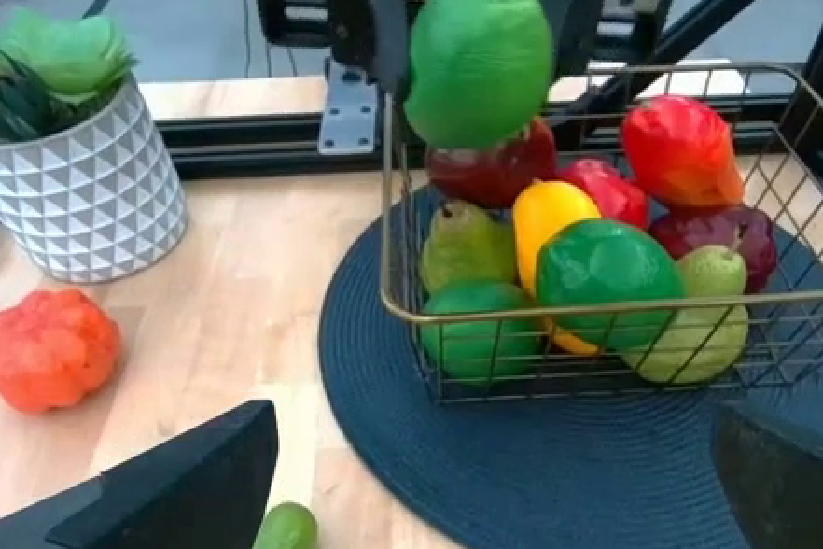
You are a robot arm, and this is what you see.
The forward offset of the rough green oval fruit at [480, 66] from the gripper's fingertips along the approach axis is eleven centimetres.
